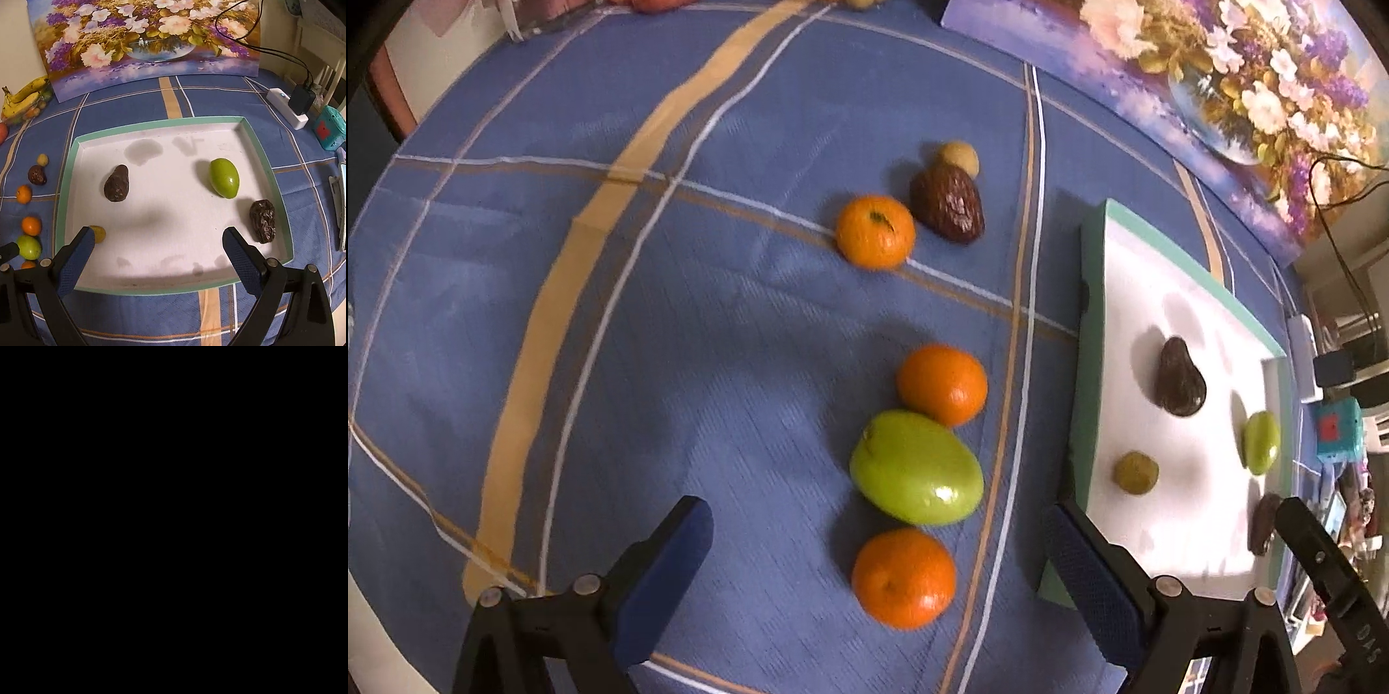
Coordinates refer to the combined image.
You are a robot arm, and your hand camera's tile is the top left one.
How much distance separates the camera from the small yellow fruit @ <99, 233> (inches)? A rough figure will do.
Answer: 7 in
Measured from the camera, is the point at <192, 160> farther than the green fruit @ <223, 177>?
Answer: Yes
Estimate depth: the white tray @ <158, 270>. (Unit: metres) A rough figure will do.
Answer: 0.17 m
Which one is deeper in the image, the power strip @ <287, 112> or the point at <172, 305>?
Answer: The power strip @ <287, 112>
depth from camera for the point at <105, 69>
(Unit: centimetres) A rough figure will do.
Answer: 32 cm
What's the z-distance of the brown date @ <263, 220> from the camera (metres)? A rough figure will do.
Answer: 0.16 m
